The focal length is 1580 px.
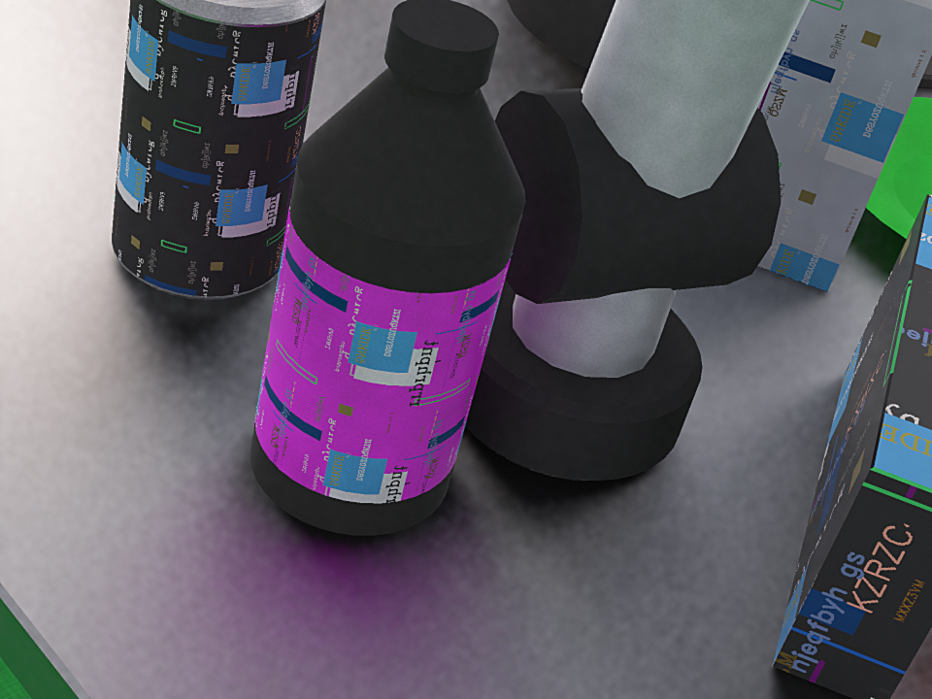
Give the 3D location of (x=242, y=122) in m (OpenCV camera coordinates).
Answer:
(-0.077, -0.078, 0.540)

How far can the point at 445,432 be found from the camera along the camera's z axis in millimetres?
498

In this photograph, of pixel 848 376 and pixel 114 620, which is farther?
pixel 848 376

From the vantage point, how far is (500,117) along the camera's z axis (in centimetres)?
52.5

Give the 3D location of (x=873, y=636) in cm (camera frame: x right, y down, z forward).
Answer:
(12.5, 8.8, 48.3)

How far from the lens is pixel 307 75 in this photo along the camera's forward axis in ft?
1.80

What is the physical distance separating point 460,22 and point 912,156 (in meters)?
0.41

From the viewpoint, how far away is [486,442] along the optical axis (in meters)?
0.55

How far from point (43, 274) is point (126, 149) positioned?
0.06 metres

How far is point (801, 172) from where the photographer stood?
0.66 meters

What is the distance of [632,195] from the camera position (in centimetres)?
49.0

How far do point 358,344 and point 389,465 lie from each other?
0.162 ft

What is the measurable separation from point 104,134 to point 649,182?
10.75 inches

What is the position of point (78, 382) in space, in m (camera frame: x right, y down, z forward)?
(-0.133, 0.011, 0.541)

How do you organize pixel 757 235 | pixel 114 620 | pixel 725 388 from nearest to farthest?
pixel 114 620, pixel 757 235, pixel 725 388

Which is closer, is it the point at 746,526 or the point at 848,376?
the point at 746,526

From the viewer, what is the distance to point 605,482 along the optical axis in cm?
55.6

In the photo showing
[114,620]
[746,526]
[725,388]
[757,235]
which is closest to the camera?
[114,620]

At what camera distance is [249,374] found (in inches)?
22.15

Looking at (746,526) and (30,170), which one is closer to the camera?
(746,526)

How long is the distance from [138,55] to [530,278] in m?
0.15

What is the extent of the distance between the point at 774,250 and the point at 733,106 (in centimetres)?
21.3

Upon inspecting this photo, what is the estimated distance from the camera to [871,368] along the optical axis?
54.7cm
